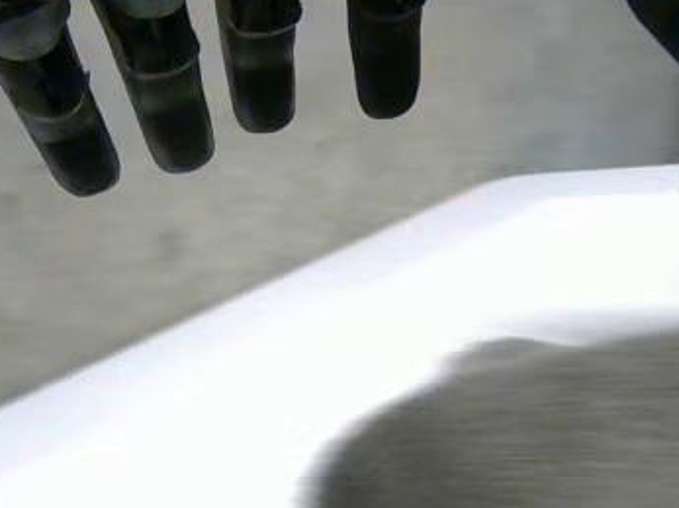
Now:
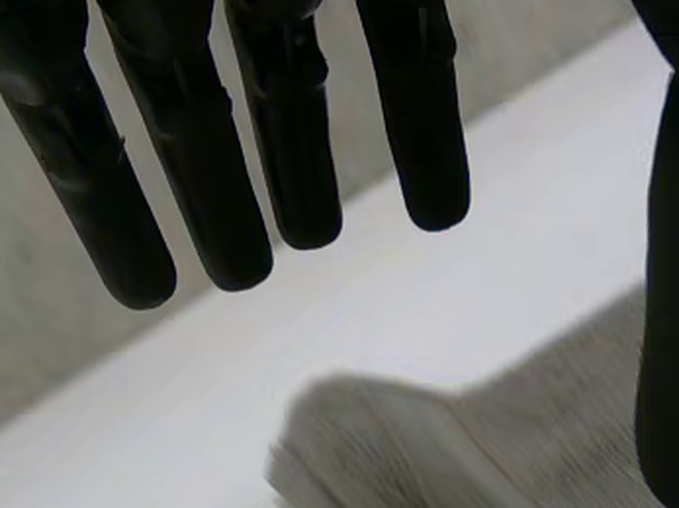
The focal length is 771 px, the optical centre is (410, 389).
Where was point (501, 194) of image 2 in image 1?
[141, 422]
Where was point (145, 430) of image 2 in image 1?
out of view
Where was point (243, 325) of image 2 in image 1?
out of view
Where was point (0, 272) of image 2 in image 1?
out of view
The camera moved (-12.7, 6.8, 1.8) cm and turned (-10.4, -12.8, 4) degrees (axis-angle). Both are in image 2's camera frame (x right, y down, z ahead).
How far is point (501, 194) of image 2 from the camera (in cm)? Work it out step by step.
Match in image 1: (141, 422)
Lens distortion: small
Without the rotation = (141, 422) rotated by (10.4, 12.8, -4) degrees = (320, 295)
Disparity in x = 320 - 501 = -181 px
Pixels from centre = 320 - 410 = -90 px
Depth = (focal length * move right - pixels from centre * move ahead) / disparity = (771 * (-12.7) - (-90) * 1.8) / (-181) = (-9791.7 - (-162)) / (-181) = -9629.7 / (-181) = 53.2 cm
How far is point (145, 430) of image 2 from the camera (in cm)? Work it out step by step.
Match in image 1: out of view, so can't triangulate
Depth: about 46.5 cm
